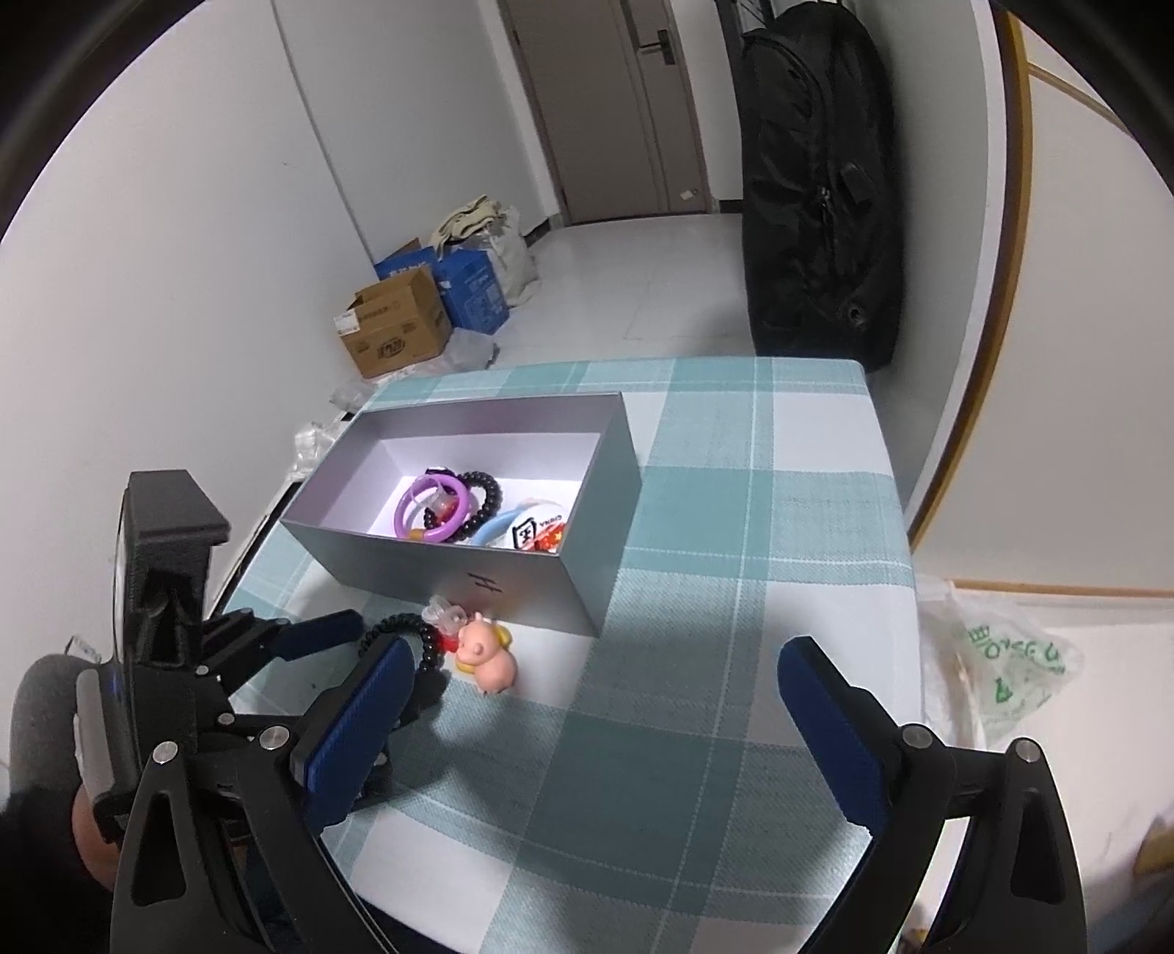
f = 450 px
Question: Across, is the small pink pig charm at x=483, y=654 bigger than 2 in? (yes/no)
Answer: No.

